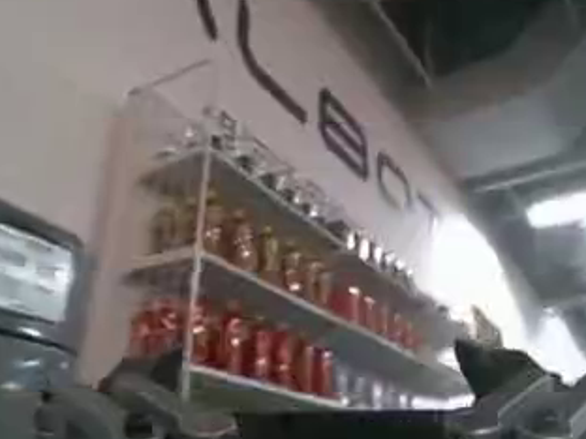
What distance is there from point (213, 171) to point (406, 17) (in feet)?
11.786

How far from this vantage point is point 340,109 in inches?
156.20

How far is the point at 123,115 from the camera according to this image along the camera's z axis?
7.354 feet

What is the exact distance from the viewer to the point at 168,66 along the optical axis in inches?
100.08

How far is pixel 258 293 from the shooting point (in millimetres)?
2117

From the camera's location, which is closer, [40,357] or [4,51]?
[40,357]

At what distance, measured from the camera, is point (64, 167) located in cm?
196.8

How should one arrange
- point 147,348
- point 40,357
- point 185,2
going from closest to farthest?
point 40,357, point 147,348, point 185,2

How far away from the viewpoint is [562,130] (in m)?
4.962

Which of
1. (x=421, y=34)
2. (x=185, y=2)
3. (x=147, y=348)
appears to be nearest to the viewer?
(x=147, y=348)

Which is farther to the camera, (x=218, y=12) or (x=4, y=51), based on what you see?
(x=218, y=12)

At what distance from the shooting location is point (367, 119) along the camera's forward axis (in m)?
4.332

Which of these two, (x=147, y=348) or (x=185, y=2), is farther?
(x=185, y=2)

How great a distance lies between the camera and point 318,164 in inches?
139.20

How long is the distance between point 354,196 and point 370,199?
0.895ft

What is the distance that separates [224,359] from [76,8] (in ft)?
4.286

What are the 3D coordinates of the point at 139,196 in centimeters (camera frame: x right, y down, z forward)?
(-51.5, -7.9, 209.7)

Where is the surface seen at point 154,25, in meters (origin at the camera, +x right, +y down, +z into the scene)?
(-0.564, -0.792, 2.524)

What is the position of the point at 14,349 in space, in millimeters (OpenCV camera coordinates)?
(-293, 137, 654)

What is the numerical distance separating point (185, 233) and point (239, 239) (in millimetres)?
232

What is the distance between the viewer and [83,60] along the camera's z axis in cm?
213.6

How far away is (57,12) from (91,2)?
0.178 m

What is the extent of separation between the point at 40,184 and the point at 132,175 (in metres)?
0.332
